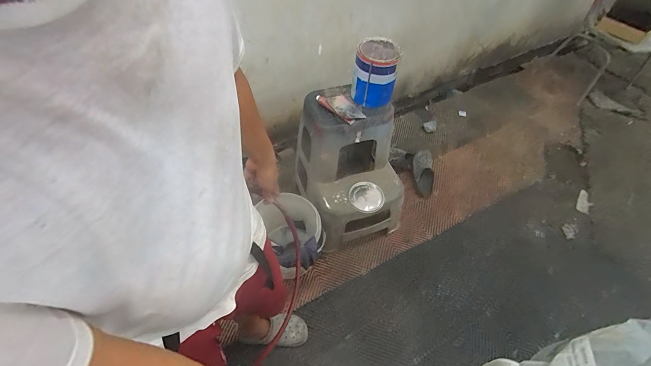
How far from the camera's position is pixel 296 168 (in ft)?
4.953

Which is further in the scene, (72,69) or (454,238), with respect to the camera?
(454,238)

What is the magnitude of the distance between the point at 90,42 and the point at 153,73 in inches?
1.65

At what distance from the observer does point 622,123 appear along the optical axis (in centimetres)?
188.4

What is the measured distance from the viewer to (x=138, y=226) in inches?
10.08

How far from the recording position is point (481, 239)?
5.322 ft

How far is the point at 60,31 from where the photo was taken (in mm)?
160

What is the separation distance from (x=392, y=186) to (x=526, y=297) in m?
0.841

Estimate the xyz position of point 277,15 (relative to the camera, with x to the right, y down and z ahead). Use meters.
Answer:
(-0.213, -0.740, 1.337)

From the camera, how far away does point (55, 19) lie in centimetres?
15.5

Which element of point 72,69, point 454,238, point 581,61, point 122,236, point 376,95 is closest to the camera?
point 72,69

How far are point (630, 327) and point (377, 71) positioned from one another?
111.0 centimetres

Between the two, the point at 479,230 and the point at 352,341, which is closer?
the point at 352,341

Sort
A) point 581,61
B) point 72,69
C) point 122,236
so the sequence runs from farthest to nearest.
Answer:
point 581,61
point 122,236
point 72,69

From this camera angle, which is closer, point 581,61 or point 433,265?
point 433,265

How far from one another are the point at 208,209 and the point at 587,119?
2.612 metres

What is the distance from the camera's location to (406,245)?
1590 mm

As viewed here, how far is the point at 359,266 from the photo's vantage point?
146.9 cm

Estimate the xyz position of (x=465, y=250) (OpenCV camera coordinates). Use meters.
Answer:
(0.727, 0.354, 1.577)

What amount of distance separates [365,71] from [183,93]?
92.4 cm

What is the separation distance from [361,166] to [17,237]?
156.2 centimetres

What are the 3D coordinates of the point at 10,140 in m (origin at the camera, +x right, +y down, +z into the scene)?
(-0.165, -0.022, 0.158)

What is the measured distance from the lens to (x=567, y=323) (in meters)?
1.311
